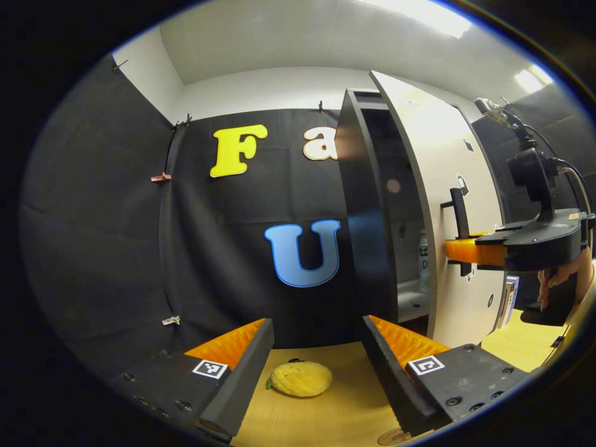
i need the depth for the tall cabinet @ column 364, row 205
46 cm

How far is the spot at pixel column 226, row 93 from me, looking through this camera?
95 cm

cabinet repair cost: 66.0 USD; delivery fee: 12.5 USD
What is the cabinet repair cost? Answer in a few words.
66.0 USD

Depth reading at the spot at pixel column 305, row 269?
79 cm

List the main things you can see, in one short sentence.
I can see letters on black cloth, an open cabinet, a yellowish oval object, gripper fingers, a hand-held device and ceiling lights.

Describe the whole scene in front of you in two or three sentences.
Two dark gripper fingers with orange inner parts reach over a wooden surface where a yellowish, oval object lies. Behind it, black cloth hangs on the walls with colourful letters on it, and a tall cabinet stands with its pale door open. On the right, a hand holds another dark and orange device near the door.

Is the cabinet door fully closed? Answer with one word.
No

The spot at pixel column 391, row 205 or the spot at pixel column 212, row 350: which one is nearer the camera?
the spot at pixel column 212, row 350

